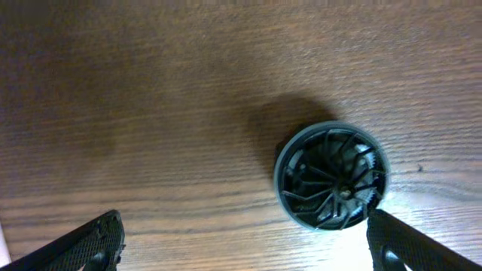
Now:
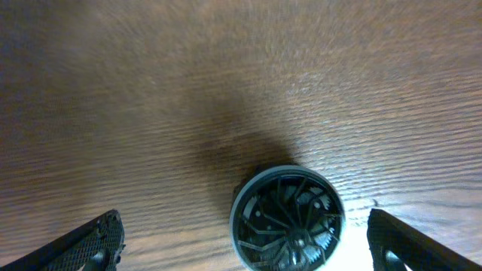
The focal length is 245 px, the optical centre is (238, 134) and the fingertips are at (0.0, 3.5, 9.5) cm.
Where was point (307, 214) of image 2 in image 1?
[353, 169]
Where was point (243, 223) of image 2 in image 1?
[288, 174]
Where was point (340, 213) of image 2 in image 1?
[385, 171]
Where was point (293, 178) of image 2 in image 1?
[341, 132]
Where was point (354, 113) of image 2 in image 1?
[407, 73]
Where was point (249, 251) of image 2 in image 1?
[292, 201]
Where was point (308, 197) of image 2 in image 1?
[354, 153]
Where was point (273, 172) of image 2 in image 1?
[322, 126]
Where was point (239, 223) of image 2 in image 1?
[285, 173]
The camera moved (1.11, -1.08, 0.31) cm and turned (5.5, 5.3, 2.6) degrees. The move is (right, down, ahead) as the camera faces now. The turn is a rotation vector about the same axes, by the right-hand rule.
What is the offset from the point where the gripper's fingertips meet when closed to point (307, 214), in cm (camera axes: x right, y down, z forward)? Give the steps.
Match in image 1: (353, 169)
Lens distortion: small
With the camera's turn undone = (353, 169) rotated by (-5.5, -5.3, -2.6) degrees = (330, 187)
Disparity in y = 187 - 214 = -27 px
Pixels from centre = 187 - 134 = 53 px
Depth = (focal length · move down - pixels from centre · move ahead) / disparity = (245 · (-1.08) - 53 · 0.31) / (-27) = (-264.6 - 16.43) / (-27) = -281.03 / (-27) = 10.4 cm
Right of the camera = (x - centre x) · depth / focal length = (307 - 238) · 10.4 / 245 = 2.9 cm
Down from the camera = (y - centre y) · depth / focal length = (214 - 134) · 10.4 / 245 = 3.4 cm
Offset = (right, down, depth) - fingertips = (2.9, 3.4, 10.4) - (0.0, 3.5, 9.5) = (2.9, -0.1, 0.9) cm
Would the fingertips close on that exact spot? maybe
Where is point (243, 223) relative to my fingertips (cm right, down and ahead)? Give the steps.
Match in image 1: (288, 174)
Lens distortion: small
With the camera's turn undone = (288, 174) rotated by (-5.5, -5.3, -2.6) degrees = (268, 196)
Disparity in y = 196 - 223 = -27 px
Pixels from centre = 196 - 134 = 62 px
Depth = (focal length · move down - pixels from centre · move ahead) / disparity = (245 · (-1.08) - 62 · 0.31) / (-27) = (-264.6 - 19.22) / (-27) = -283.82 / (-27) = 10.5 cm
Right of the camera = (x - centre x) · depth / focal length = (243 - 238) · 10.5 / 245 = 0.2 cm
Down from the camera = (y - centre y) · depth / focal length = (223 - 134) · 10.5 / 245 = 3.8 cm
Offset = (right, down, depth) - fingertips = (0.2, 3.8, 10.5) - (0.0, 3.5, 9.5) = (0.2, 0.3, 1.0) cm
Would the fingertips close on that exact spot? maybe
